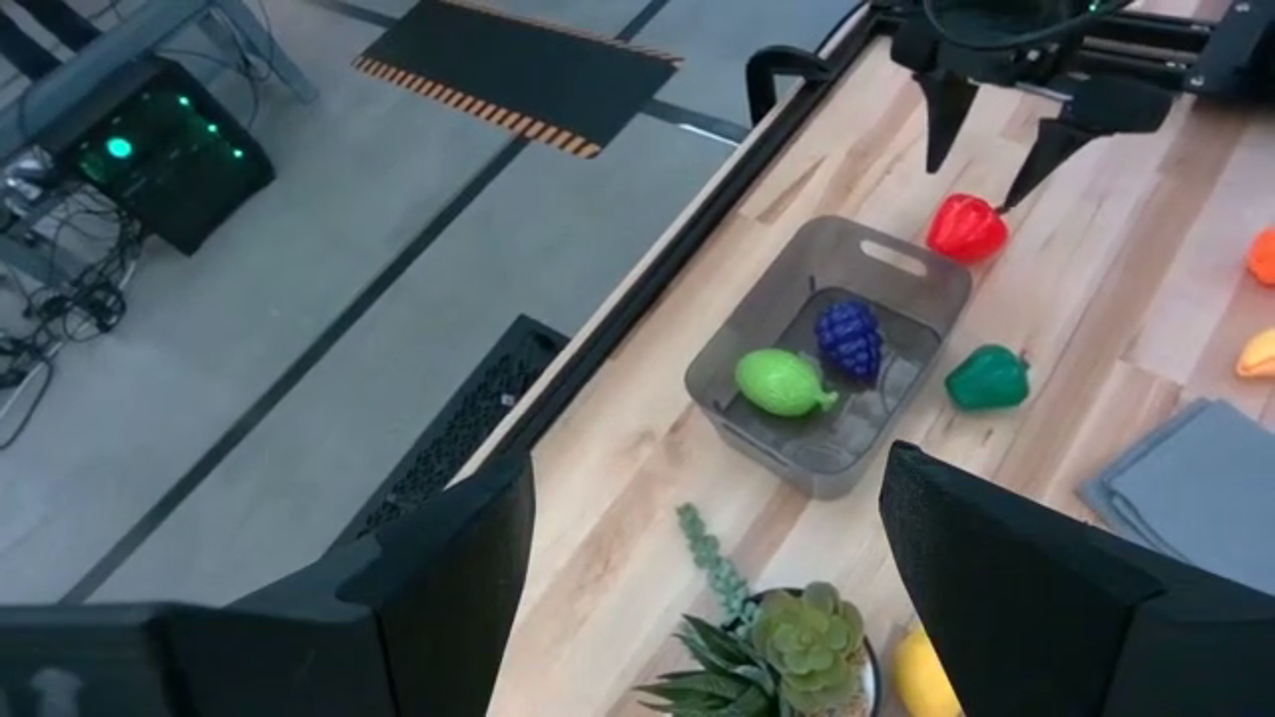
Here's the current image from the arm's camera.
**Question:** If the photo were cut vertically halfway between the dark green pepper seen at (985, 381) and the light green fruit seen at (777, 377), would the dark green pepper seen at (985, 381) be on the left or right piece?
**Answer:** right

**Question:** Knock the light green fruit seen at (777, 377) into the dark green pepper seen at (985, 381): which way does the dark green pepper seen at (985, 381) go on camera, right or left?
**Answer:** right

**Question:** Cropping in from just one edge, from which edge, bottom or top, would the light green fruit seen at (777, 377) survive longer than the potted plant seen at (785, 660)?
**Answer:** bottom

